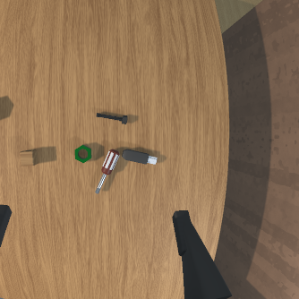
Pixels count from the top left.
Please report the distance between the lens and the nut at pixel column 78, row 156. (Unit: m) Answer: approx. 0.326 meters
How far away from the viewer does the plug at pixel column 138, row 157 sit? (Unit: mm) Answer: approx. 345 millimeters
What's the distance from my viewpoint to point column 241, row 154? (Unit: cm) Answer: approx. 73.3 centimeters
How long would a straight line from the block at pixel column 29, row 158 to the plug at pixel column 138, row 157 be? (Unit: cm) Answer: approx. 17.6 centimeters
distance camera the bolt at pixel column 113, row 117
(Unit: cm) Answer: approx. 33.7 centimeters
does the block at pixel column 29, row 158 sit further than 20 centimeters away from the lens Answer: yes
